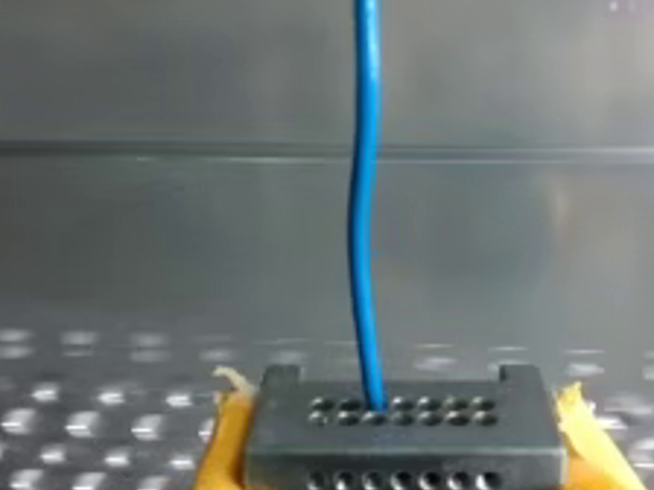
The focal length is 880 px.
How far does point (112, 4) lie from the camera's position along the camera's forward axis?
0.736ft

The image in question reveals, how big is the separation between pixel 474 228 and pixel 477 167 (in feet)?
0.051

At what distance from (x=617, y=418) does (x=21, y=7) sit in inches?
7.27

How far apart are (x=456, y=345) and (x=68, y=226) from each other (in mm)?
109

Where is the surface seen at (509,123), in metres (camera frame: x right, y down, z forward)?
(0.044, -0.029, 0.211)

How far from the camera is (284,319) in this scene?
0.779ft

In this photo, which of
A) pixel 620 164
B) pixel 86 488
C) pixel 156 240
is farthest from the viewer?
pixel 86 488

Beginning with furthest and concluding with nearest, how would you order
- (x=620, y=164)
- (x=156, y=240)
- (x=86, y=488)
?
1. (x=86, y=488)
2. (x=156, y=240)
3. (x=620, y=164)

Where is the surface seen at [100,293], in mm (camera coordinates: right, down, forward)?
(-62, 13, 247)

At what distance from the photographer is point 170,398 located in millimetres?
251

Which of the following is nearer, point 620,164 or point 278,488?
point 278,488

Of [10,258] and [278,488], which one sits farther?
[10,258]

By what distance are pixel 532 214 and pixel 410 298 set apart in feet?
0.127

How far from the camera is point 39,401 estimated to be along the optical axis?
0.855ft

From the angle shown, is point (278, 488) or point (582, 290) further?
point (582, 290)

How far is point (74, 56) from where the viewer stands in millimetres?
230

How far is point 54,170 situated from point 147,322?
47 millimetres

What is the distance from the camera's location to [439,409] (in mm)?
116

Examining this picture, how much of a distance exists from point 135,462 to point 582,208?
147mm

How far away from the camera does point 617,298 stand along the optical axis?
0.713 feet

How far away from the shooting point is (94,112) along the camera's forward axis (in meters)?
0.233

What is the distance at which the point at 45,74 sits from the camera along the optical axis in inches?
9.16

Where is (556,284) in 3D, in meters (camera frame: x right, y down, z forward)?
(0.058, 0.010, 0.220)
